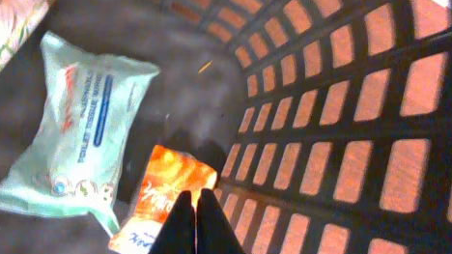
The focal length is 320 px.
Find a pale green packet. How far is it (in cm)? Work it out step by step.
Position in the image: (59, 183)
Opposite edges: (51, 216), (93, 54)
Span in pixels = sqrt((93 - 51)^2 + (216 - 54)^2) = 167 px
Actual span ≈ 10.6 cm
Depth = focal length * actual span / span in pixels = 320 * 10.6 / 167 = 20.3 cm
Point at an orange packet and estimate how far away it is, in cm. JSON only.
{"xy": [177, 173], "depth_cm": 22.3}
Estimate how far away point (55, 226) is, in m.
0.21
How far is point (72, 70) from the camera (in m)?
0.20
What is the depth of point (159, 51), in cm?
26.1
